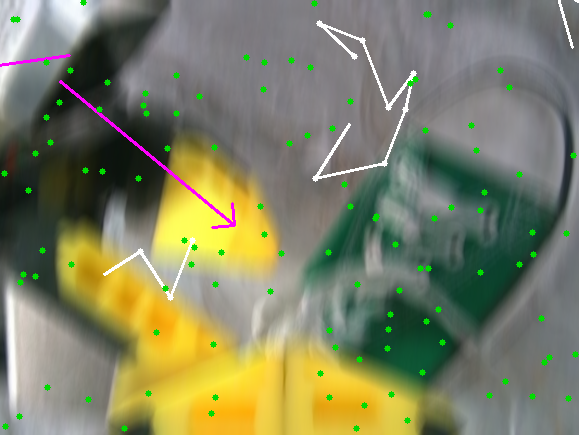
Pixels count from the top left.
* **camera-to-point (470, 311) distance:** 17.5 centimetres
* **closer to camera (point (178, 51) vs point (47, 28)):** point (47, 28)
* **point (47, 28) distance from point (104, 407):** 10.0 centimetres
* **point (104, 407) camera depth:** 11.8 centimetres
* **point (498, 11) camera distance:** 25.0 centimetres
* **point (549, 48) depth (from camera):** 22.9 centimetres
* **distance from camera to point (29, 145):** 14.0 centimetres
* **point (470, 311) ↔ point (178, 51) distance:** 32.7 centimetres
